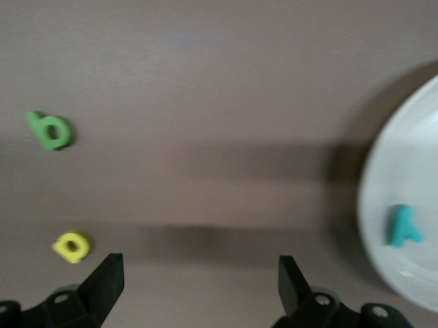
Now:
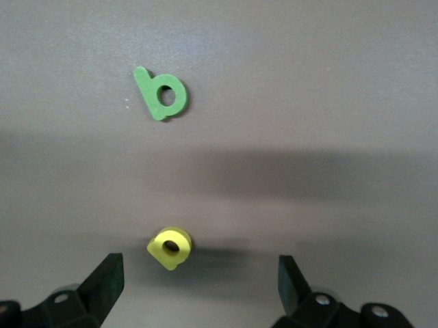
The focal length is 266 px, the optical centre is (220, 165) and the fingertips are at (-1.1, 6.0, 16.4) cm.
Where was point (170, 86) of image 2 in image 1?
[56, 125]
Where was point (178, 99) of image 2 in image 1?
[63, 134]
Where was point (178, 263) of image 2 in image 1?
[80, 257]
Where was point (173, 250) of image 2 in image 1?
[74, 247]
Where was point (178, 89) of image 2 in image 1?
[62, 127]
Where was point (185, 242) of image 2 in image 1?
[82, 241]
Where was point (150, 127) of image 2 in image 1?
[43, 155]
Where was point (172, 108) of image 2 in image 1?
[58, 141]
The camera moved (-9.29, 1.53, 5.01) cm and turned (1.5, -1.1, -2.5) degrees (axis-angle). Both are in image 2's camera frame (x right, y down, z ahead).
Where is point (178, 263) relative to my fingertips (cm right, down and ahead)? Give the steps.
Same point in image 1: (80, 257)
Lens distortion: small
Without the rotation = (80, 257) rotated by (-1.5, 1.1, 2.5) degrees = (81, 258)
Shift in x = 81 − 178 = -97 px
Pixels from centre = 81 − 220 = -139 px
Depth = (focal length × move right − pixels from centre × move ahead) / shift = (266 × (-9.29) − (-139) × 5.01) / (-97) = (-2471.14 − (-696.39)) / (-97) = -1774.75 / (-97) = 18.3 cm
Right of the camera = (x − centre x) × depth / focal length = (178 − 220) × 18.3 / 266 = -2.9 cm
Down from the camera = (y − centre y) × depth / focal length = (263 − 165) × 18.3 / 266 = 6.7 cm
Offset = (right, down, depth) − fingertips = (-2.9, 6.7, 18.3) − (-1.1, 6.0, 16.4) = (-1.8, 0.7, 1.9) cm
Between the fingers? no
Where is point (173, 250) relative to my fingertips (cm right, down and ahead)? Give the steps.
Same point in image 1: (74, 247)
Lens distortion: small
Without the rotation = (74, 247) rotated by (-1.5, 1.1, 2.5) degrees = (76, 247)
Shift in x = 76 − 173 = -97 px
Pixels from centre = 76 − 220 = -144 px
Depth = (focal length × move right − pixels from centre × move ahead) / shift = (266 × (-9.29) − (-144) × 5.01) / (-97) = (-2471.14 − (-721.44)) / (-97) = -1749.7 / (-97) = 18.0 cm
Right of the camera = (x − centre x) × depth / focal length = (173 − 220) × 18.0 / 266 = -3.2 cm
Down from the camera = (y − centre y) × depth / focal length = (250 − 165) × 18.0 / 266 = 5.8 cm
Offset = (right, down, depth) − fingertips = (-3.2, 5.8, 18.0) − (-1.1, 6.0, 16.4) = (-2.1, -0.2, 1.6) cm
Between the fingers? no
